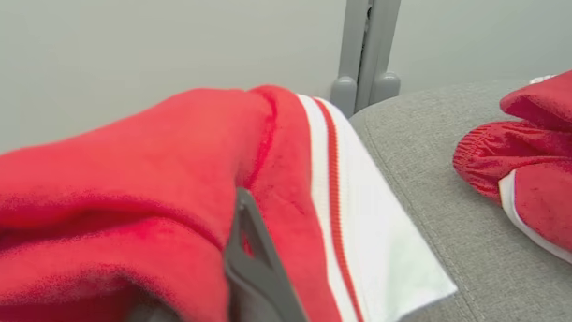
The fabric near (x=68, y=237) appears at a camera distance of 7.5cm.
The distance from the camera to point (x=128, y=151) is 8.8cm.
Looking through the camera, point (x=107, y=254) is about 7.1cm away.
